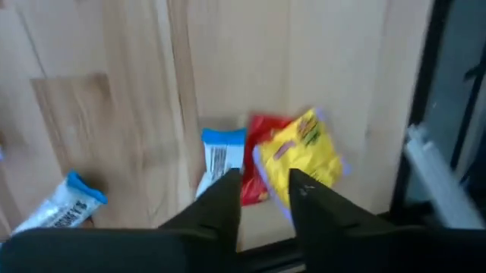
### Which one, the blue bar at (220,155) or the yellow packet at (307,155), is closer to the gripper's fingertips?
The blue bar.

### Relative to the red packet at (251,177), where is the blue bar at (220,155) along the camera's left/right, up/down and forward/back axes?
Left 2.4cm; up 2.1cm; back 2.8cm.

